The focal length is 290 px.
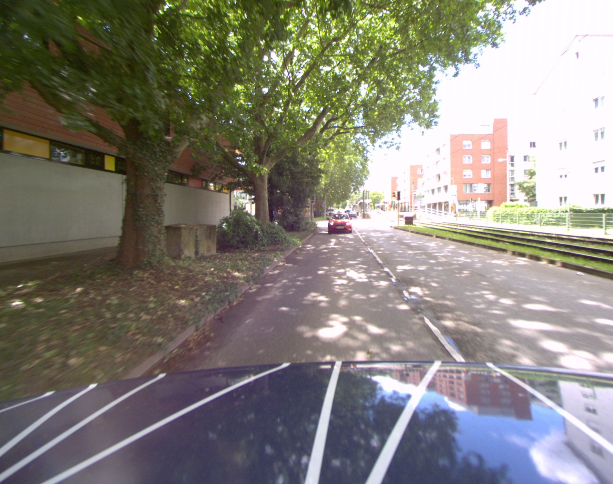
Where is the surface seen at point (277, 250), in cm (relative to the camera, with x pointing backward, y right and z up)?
(-1163, -102, -28)

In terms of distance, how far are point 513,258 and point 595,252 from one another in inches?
154

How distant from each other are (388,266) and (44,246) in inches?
429

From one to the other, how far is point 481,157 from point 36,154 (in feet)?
196

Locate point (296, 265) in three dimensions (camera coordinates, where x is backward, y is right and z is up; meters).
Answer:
(-9.48, -0.24, -0.72)

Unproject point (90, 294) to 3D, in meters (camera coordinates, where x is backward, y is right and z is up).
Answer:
(-5.36, -3.47, -0.83)

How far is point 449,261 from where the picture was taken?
8.81m

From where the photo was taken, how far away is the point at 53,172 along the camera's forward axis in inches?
414

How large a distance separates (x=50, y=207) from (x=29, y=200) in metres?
0.65

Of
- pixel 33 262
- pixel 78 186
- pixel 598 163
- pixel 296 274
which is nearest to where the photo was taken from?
pixel 296 274

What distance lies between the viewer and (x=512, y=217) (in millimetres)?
24707

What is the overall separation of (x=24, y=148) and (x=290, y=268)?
347 inches

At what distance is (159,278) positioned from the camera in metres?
5.89

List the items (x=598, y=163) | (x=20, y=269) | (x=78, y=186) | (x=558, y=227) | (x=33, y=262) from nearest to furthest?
(x=20, y=269), (x=33, y=262), (x=78, y=186), (x=558, y=227), (x=598, y=163)

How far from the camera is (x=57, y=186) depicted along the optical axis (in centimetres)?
1073

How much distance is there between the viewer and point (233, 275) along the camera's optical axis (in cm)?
710

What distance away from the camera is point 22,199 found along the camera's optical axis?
968 centimetres

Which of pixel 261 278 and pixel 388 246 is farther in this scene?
pixel 388 246

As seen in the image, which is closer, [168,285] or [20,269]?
[168,285]

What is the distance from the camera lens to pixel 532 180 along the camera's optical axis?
44.4m

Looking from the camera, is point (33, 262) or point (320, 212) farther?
point (320, 212)

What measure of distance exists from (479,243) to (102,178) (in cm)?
1601

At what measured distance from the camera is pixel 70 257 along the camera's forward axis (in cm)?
1099
